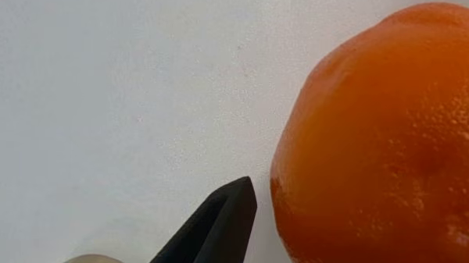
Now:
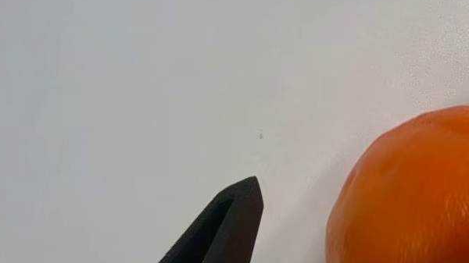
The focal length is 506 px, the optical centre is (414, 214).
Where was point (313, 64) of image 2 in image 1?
out of view
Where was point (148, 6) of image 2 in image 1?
out of view
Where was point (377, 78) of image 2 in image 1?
out of view
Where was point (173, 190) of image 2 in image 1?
out of view
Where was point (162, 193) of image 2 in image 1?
out of view
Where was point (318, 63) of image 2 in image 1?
out of view
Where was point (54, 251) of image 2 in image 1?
out of view
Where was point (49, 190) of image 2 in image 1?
out of view
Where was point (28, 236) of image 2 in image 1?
out of view
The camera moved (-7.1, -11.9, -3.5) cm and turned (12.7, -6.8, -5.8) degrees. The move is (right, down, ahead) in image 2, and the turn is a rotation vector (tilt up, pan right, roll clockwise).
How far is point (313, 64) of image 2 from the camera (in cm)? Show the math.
In image 1: out of view, so can't triangulate
Depth: about 17.4 cm
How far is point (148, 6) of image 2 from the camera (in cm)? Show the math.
In image 1: out of view, so can't triangulate
Depth: about 17.4 cm
